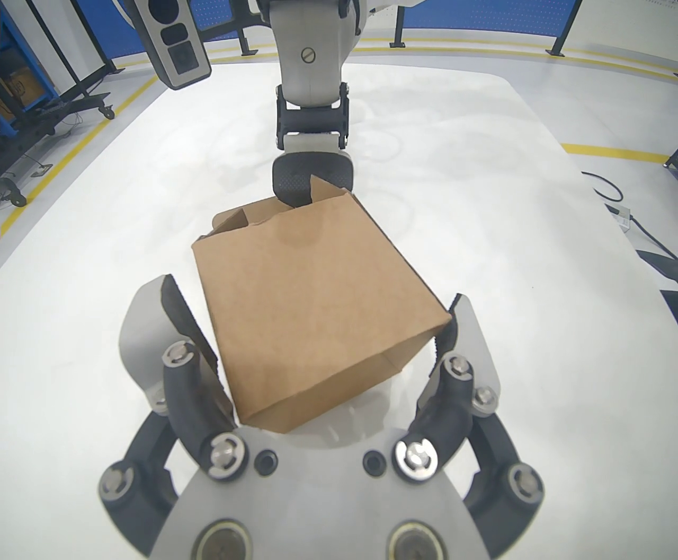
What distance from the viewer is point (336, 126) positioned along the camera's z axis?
0.172 m

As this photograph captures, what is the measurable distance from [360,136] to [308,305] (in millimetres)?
294

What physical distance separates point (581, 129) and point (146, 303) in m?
2.218

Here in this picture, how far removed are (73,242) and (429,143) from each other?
1.310 ft

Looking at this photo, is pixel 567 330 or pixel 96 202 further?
pixel 96 202

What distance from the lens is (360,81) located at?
0.405 meters

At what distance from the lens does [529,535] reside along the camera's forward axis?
11.1 cm

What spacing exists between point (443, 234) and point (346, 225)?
0.143 metres

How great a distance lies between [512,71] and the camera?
1.829m

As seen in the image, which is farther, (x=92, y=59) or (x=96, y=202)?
(x=92, y=59)

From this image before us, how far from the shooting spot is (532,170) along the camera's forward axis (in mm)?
275

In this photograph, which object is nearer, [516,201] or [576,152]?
[516,201]

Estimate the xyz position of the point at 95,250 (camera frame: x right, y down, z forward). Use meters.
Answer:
(-0.209, -0.032, 0.221)

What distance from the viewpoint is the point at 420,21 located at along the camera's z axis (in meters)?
2.104

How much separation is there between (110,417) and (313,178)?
0.198 metres

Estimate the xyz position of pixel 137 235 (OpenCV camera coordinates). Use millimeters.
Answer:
(-174, -46, 230)

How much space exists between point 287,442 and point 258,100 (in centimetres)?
44.5

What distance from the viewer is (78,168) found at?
145.4 centimetres

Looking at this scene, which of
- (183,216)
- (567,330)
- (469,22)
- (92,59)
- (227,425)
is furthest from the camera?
(92,59)

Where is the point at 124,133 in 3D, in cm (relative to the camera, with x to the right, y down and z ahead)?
(-28.1, -21.3, 33.7)

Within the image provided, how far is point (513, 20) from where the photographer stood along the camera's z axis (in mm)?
1971

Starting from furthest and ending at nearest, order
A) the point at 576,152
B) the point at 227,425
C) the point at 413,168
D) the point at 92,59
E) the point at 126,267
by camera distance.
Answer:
the point at 92,59, the point at 576,152, the point at 413,168, the point at 126,267, the point at 227,425

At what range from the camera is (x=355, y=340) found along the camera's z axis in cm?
9.6
